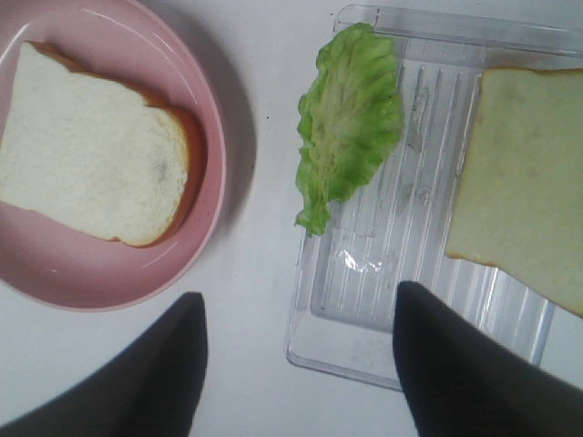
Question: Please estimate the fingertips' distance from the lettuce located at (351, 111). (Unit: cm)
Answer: roughly 16.7cm

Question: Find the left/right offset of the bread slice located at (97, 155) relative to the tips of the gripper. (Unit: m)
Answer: left: 0.119m

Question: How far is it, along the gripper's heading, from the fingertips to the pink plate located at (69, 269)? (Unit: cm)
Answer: roughly 18.7cm

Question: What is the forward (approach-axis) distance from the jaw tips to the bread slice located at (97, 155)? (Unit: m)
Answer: roughly 0.182m

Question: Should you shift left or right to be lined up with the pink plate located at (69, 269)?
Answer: left

